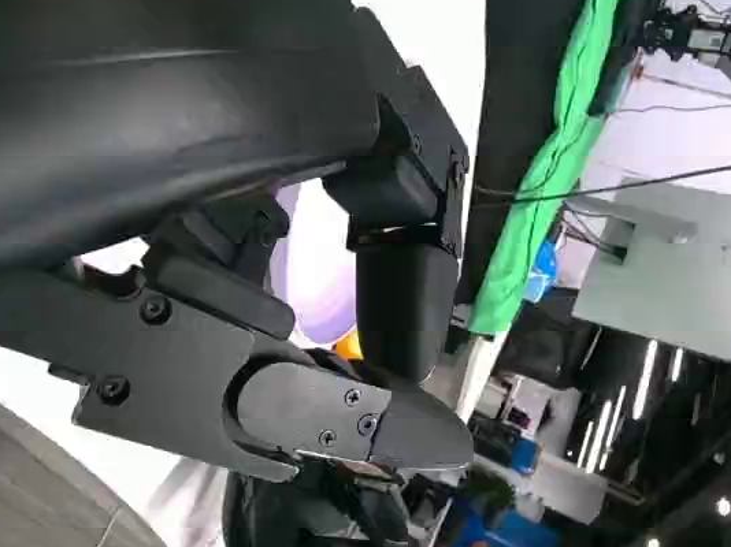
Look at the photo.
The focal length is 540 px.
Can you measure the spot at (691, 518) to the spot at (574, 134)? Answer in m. 3.766 m
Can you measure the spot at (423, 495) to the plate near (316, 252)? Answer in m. 3.883 m
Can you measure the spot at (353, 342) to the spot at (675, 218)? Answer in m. 1.128 m
